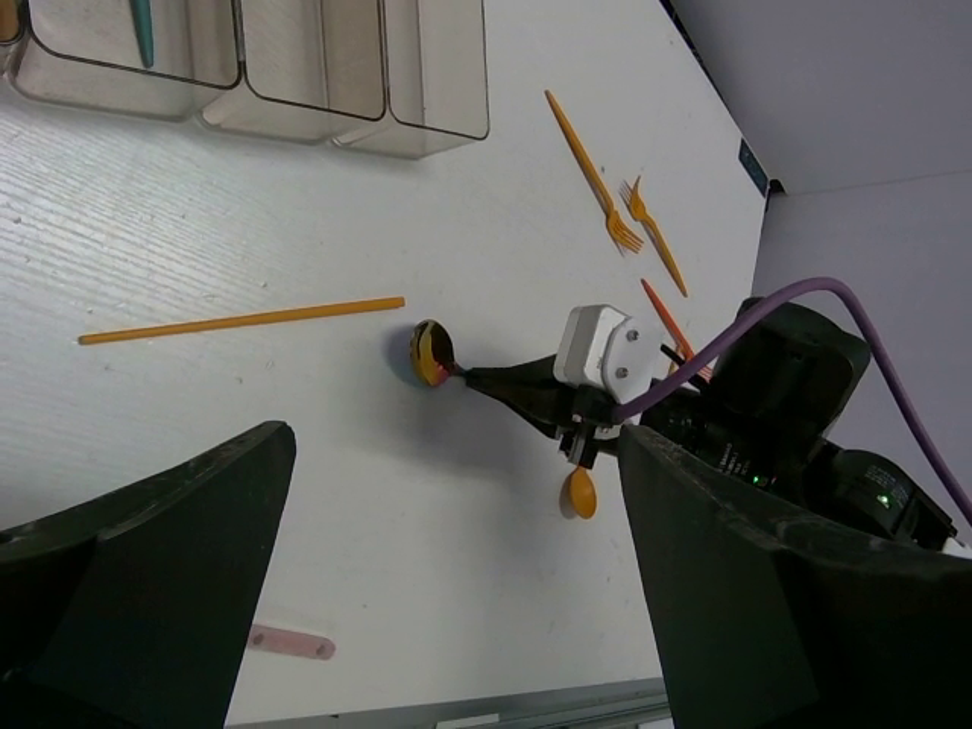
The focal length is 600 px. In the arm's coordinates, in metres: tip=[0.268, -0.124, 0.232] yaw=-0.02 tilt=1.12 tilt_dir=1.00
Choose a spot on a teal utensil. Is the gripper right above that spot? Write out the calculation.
Teal utensil: pixel (142, 31)
Going straight down, the gripper lands at: (147, 399)
Gap right in the picture ≈ -0.006 m
Gap up in the picture ≈ 0.179 m
Picture right, in the arm's axes = (cos(yaw), sin(yaw)) = (cos(-0.02), sin(-0.02)) = (1.000, -0.020)
Picture up, in the arm's axes = (-sin(yaw), cos(yaw)) = (0.020, 1.000)
Move = gap right · picture right + gap up · picture up = -0.006 · (1.000, -0.020) + 0.179 · (0.020, 1.000) = (-0.002, 0.179) m
New position = tip + move = (0.268, -0.124) + (-0.002, 0.179) = (0.266, 0.055) m
Length of the move = √((-0.002)² + 0.179²) = 0.179 m
Lined up (within 0.02 m)? 0.179 ≥ 0.02, so no
